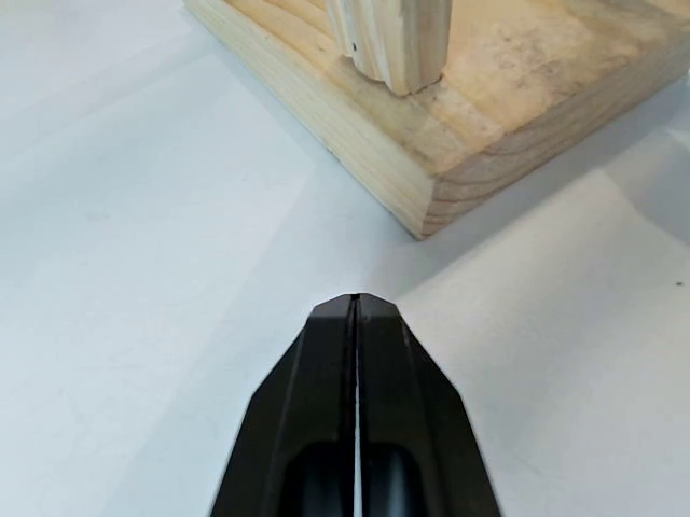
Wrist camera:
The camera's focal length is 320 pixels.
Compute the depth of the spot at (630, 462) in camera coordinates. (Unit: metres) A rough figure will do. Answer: 0.08
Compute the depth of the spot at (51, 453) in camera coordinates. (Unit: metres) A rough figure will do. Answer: 0.09
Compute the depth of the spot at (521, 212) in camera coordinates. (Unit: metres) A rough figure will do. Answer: 0.11
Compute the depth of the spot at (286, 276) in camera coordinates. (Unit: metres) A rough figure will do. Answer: 0.11
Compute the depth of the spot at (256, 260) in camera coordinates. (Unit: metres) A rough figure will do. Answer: 0.12
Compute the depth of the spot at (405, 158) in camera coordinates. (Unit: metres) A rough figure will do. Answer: 0.09
